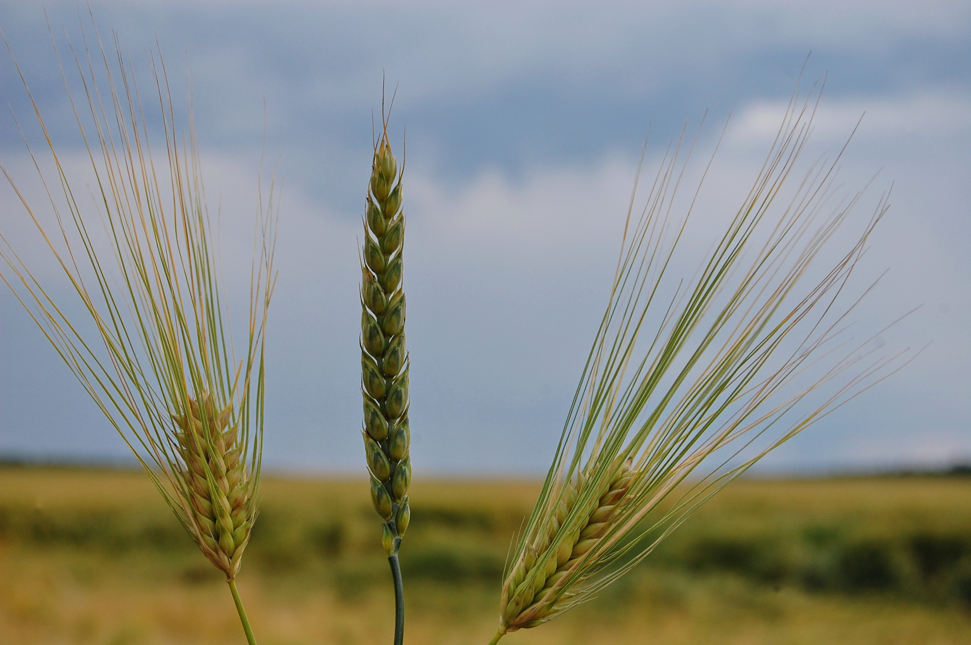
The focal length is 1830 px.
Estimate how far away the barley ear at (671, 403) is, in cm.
41.9
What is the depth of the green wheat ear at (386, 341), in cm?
39.7
